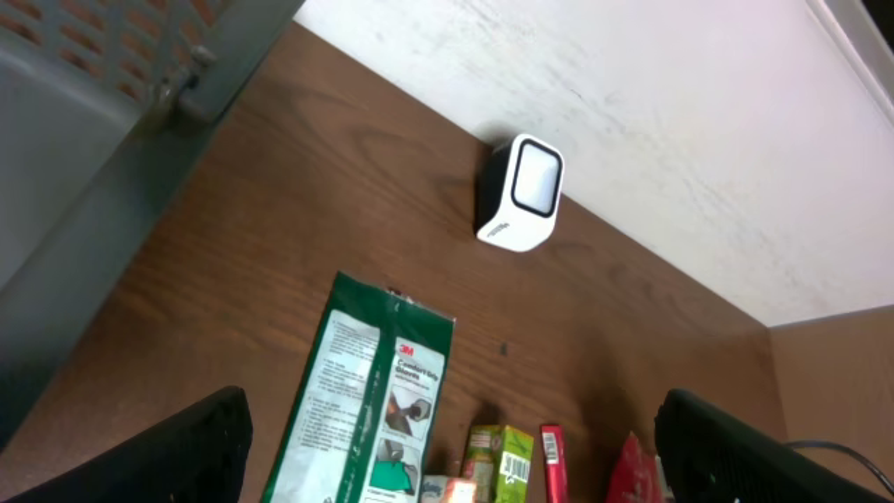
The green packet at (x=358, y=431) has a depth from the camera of 39 centimeters.
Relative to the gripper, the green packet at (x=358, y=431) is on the left.
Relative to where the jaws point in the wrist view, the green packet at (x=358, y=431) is 24 centimeters down.
